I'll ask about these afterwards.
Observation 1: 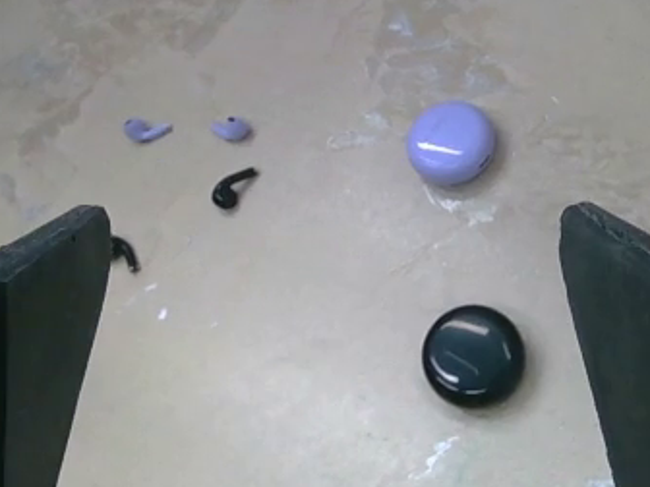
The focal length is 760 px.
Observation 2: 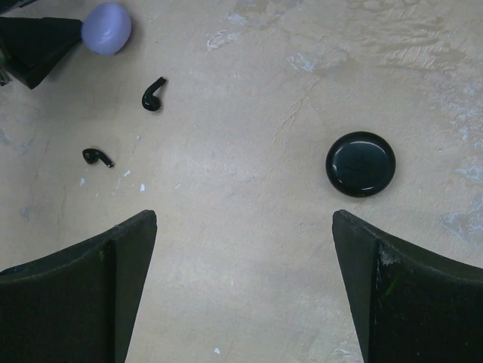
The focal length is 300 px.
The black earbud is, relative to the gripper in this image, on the left.
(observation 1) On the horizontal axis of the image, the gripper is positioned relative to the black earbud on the right.
